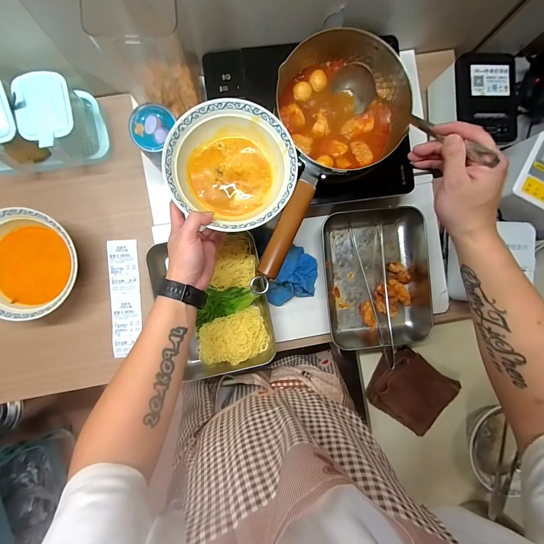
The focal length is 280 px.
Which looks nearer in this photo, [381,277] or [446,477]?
[381,277]

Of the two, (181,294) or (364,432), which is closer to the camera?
(181,294)

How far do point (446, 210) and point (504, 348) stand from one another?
0.173m

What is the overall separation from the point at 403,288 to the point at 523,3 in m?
0.536

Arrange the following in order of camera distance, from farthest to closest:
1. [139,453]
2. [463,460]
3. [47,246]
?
1. [463,460]
2. [47,246]
3. [139,453]

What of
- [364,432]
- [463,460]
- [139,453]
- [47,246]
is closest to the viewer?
[139,453]

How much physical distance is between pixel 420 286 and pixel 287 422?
1.274 ft

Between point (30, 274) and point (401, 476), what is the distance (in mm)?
917

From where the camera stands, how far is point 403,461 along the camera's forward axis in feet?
2.296

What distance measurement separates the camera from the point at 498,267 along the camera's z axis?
1.111 feet

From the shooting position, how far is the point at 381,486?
256 millimetres

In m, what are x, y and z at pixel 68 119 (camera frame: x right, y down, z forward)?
(-0.328, -0.244, 0.453)

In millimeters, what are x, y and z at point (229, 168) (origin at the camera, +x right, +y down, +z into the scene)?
(-68, -160, 446)

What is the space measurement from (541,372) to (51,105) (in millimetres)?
749

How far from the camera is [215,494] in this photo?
272 millimetres

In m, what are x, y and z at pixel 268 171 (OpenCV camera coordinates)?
(-0.007, -0.155, 0.449)

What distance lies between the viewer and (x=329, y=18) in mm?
483

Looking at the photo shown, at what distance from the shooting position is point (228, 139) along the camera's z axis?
1.464 feet

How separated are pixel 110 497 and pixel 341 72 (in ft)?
2.059

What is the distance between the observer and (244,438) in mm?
325

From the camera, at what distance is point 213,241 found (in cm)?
44.7

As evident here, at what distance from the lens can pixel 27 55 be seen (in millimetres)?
455
